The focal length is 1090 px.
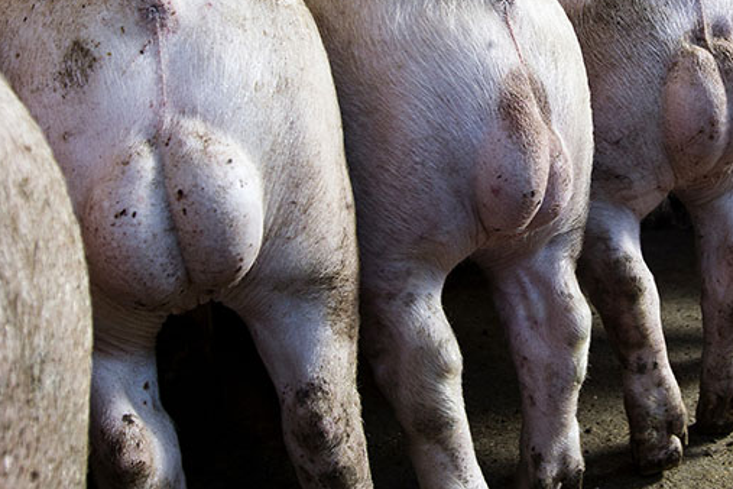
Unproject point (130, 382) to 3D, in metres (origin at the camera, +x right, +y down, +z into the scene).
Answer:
(-0.35, 0.20, 1.65)

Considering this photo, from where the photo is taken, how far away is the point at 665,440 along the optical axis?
2505 mm

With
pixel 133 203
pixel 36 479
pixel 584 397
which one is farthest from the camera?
pixel 584 397

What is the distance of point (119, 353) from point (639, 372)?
130cm

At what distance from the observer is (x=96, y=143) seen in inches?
58.0

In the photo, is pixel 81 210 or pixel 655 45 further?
pixel 655 45

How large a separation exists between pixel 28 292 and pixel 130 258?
0.57 metres

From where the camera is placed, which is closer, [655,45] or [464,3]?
[464,3]

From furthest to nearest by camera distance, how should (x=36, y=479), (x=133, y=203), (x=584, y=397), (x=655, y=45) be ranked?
(x=584, y=397) → (x=655, y=45) → (x=133, y=203) → (x=36, y=479)

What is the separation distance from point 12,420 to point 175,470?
2.77ft

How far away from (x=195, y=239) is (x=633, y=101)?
1237 millimetres

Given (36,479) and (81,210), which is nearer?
(36,479)

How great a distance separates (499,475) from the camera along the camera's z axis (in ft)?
8.23

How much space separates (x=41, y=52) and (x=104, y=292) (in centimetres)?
34

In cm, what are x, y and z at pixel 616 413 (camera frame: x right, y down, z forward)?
(67, 45, 287)

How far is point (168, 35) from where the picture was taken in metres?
1.51

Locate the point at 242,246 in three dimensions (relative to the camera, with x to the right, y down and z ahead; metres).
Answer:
(-0.17, 0.00, 1.49)

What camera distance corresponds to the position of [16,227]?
906mm

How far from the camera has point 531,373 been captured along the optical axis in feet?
7.27

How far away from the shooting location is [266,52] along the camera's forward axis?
158 cm

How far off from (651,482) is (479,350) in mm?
927

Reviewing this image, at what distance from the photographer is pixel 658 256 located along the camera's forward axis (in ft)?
15.0

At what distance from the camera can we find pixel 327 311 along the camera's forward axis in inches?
68.2
